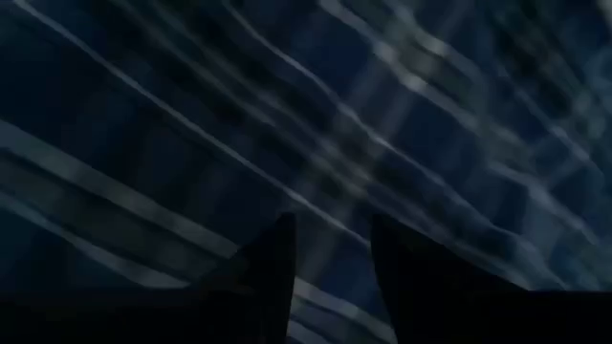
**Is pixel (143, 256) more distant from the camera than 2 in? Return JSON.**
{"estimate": true}

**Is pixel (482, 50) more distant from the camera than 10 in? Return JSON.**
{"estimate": false}

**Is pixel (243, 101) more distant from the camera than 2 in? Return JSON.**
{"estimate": true}

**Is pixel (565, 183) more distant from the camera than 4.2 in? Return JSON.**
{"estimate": true}

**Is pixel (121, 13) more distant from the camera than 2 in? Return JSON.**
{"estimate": true}

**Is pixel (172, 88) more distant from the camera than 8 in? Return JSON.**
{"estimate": false}

